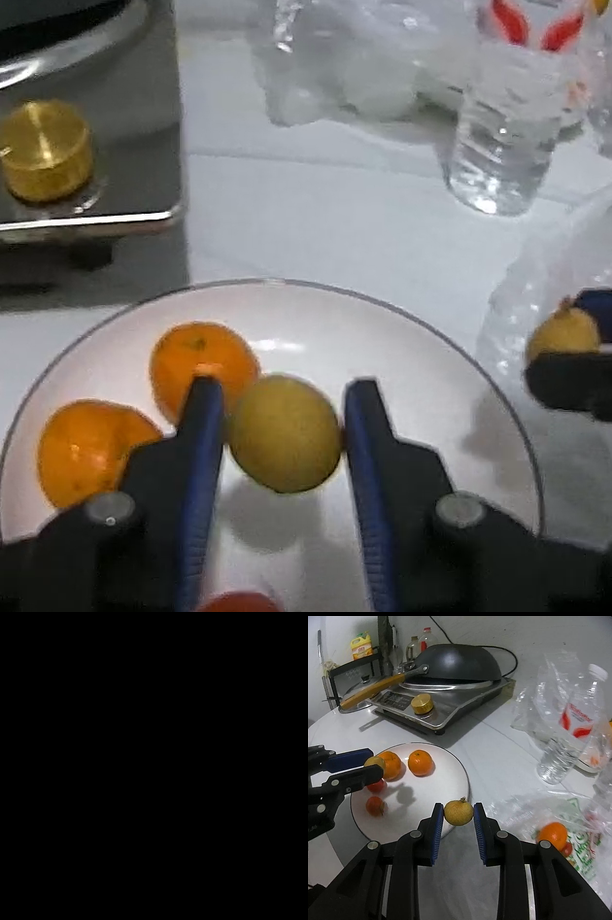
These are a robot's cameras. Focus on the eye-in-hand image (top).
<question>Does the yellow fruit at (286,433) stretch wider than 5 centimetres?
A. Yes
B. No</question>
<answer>B</answer>
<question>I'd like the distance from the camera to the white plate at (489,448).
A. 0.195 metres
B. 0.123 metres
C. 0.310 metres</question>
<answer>A</answer>
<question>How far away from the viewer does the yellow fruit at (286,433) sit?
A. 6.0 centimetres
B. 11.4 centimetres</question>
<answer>B</answer>
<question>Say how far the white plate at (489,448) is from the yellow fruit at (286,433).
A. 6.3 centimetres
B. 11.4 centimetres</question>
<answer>B</answer>
